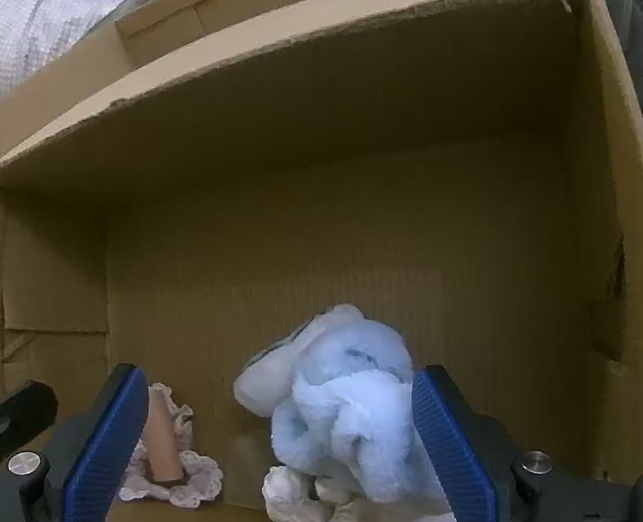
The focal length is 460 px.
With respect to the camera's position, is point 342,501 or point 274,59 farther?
point 342,501

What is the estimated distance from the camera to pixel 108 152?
0.181 metres

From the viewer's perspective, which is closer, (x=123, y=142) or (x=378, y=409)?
(x=378, y=409)

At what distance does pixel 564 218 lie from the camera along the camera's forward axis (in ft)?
0.574

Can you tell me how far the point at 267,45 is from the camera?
121 millimetres

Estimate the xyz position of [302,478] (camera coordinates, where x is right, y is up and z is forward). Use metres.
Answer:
(-0.006, -0.088, 0.169)

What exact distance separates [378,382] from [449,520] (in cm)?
8.2

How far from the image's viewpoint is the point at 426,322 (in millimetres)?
196

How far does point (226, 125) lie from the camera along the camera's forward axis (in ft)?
0.555

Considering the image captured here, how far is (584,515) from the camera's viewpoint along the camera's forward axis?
0.065 m

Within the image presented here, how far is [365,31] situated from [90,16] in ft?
1.403

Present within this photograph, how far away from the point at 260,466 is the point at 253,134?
0.159 metres

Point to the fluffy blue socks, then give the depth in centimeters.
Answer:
[346, 408], 13.2 centimeters

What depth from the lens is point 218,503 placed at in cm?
21.2

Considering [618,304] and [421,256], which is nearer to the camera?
[618,304]

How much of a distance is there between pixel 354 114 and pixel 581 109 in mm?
85

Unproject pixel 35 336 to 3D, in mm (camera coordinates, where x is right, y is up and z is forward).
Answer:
(-161, -44, 218)

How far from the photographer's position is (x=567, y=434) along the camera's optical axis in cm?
16.3
